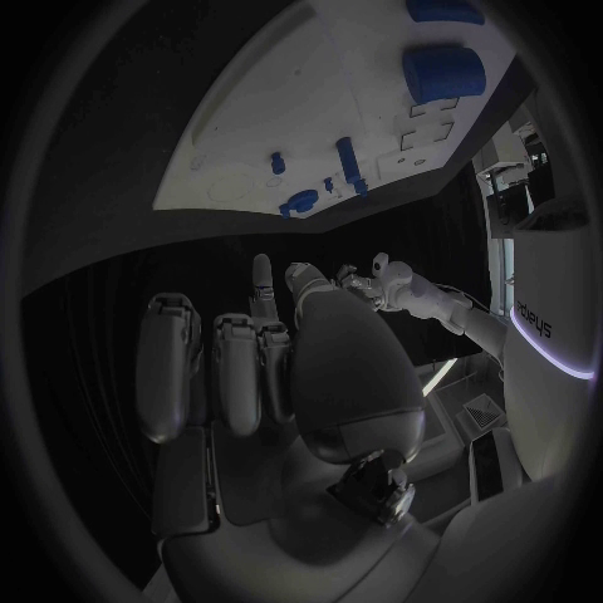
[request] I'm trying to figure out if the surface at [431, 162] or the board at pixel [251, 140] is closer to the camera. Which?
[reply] the board at pixel [251, 140]
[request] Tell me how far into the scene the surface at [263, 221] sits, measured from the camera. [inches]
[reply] 15 in
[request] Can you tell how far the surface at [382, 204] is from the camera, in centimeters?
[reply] 55 cm
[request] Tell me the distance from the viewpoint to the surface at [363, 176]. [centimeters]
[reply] 27 cm
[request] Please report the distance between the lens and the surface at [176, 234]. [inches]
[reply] 10 in
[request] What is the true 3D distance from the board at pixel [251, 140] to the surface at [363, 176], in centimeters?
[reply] 24 cm
